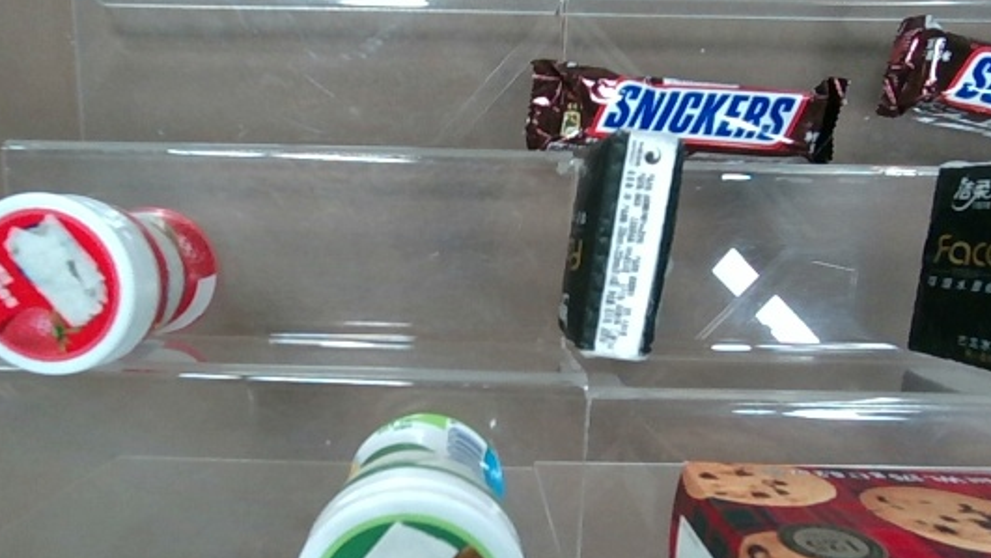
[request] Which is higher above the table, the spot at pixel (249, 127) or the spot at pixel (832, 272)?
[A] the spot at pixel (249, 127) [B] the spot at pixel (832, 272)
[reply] B
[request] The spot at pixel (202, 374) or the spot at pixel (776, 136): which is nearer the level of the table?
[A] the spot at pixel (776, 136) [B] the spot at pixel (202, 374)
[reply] A
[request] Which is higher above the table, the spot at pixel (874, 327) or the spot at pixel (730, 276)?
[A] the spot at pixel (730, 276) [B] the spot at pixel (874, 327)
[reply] B
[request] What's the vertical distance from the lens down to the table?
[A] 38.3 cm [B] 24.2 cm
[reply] A
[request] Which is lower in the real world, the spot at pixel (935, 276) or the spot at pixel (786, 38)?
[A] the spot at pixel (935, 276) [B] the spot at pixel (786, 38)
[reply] B
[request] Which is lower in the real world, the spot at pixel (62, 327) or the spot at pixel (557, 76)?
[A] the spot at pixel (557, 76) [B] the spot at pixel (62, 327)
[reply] A
